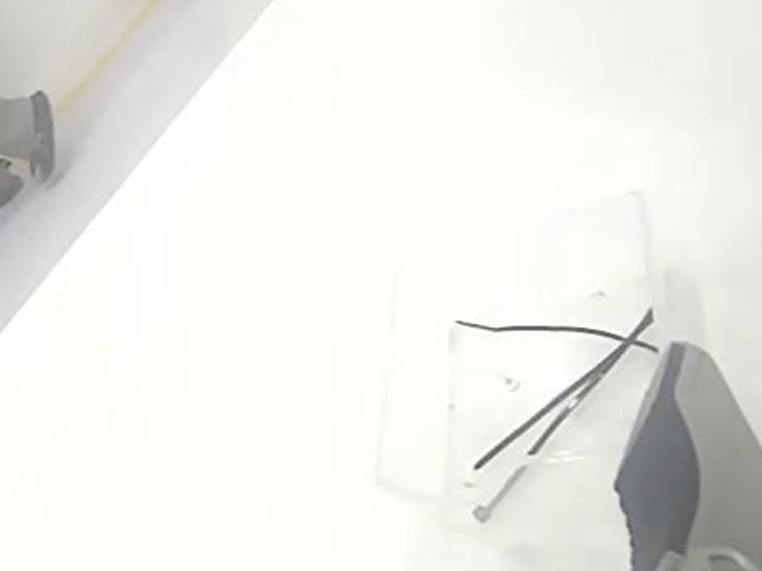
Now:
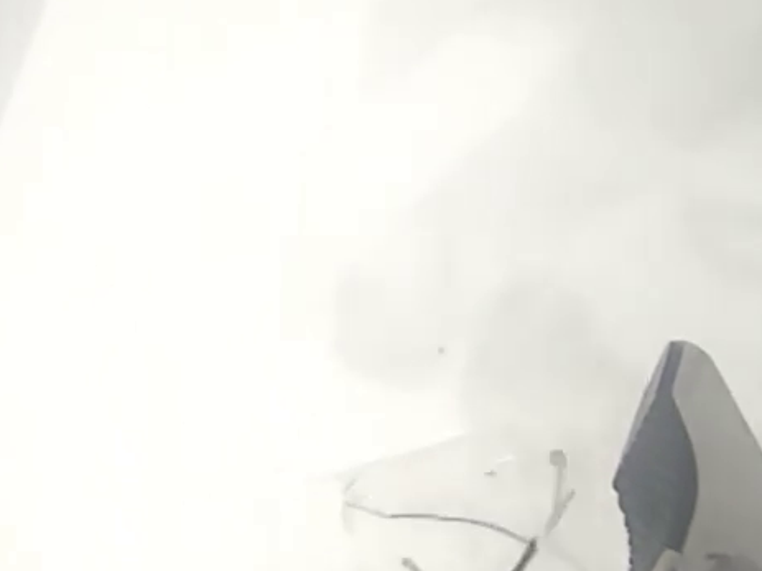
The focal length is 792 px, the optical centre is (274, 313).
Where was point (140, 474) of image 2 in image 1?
[260, 317]
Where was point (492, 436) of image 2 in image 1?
[607, 264]
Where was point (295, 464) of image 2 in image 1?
[413, 300]
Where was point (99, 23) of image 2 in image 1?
[317, 7]
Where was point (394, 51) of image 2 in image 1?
[574, 10]
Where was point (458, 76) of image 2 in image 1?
[627, 22]
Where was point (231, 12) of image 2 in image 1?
out of view
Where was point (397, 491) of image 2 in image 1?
[506, 312]
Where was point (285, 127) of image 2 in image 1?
[465, 64]
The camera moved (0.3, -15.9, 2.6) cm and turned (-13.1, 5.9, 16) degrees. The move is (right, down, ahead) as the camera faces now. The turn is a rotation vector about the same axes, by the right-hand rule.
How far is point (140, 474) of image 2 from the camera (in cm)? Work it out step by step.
Same point in image 1: (260, 317)
Lens distortion: small
With the camera's turn undone = (260, 317) rotated by (13.1, -5.9, -16) degrees = (153, 150)
Parallax in y = 150 − 474 = -324 px
Pixels from centre = 150 − 313 = -163 px
Depth = (focal length × move down − pixels from centre × move ahead) / parallax = (792 × (-15.9) − (-163) × 2.6) / (-324) = (-12592.8 − (-423.8)) / (-324) = -12169 / (-324) = 37.6 cm
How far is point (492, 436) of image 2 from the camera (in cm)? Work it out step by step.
Same point in image 1: (607, 264)
Lens distortion: small
With the camera's turn undone = (607, 264) rotated by (13.1, -5.9, -16) degrees = (478, 2)
Parallax in y = 2 − 436 = -434 px
Pixels from centre = 2 − 313 = -311 px
Depth = (focal length × move down − pixels from centre × move ahead) / parallax = (792 × (-15.9) − (-311) × 2.6) / (-434) = (-12592.8 − (-808.6)) / (-434) = -11784.2 / (-434) = 27.2 cm
